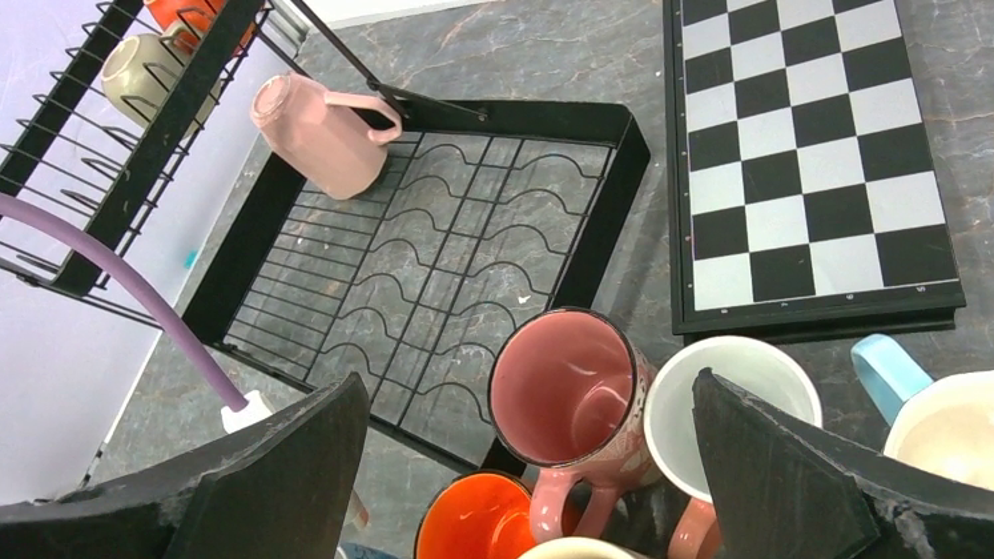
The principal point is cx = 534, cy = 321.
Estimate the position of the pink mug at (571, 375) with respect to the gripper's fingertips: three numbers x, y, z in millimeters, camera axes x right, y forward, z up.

(26, 230, -19)

